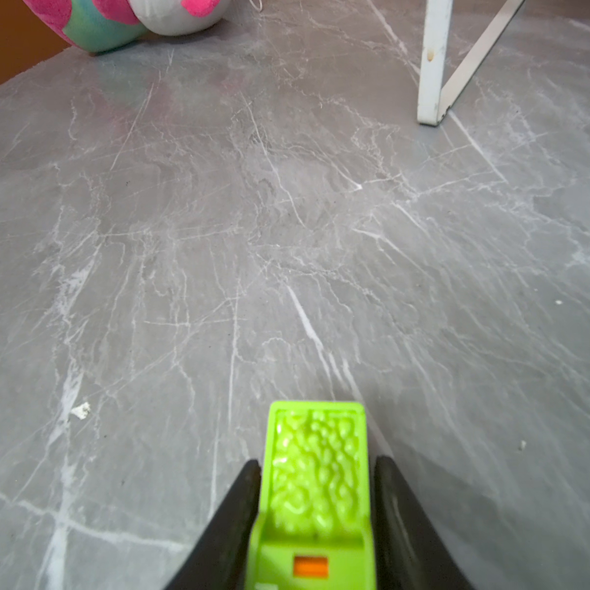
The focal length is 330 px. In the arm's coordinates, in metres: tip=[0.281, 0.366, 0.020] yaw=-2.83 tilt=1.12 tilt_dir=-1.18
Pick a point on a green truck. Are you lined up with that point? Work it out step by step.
Green truck: at (316, 485)
Where the gripper would land, going straight down: (321, 477)
Error right in the image ≈ 0.003 m
Error up in the image ≈ -0.005 m
Image right, in the arm's axes = (cos(yaw), sin(yaw)) = (cos(-2.83), sin(-2.83)) = (-0.952, -0.307)
Image up, in the arm's axes = (-sin(yaw), cos(yaw)) = (0.307, -0.952)
Move = error right * image right + error up * image up = 0.003 * (-0.952, -0.307) + (-0.005) * (0.307, -0.952) = (-0.004, 0.004) m
Goal = tip + move = (0.281, 0.366) + (-0.004, 0.004) = (0.277, 0.370) m
Length of the move = sqrt((-0.004)^2 + 0.004^2) = 0.006 m
Lined up (within 0.02 m)? 0.006 < 0.02, so yes
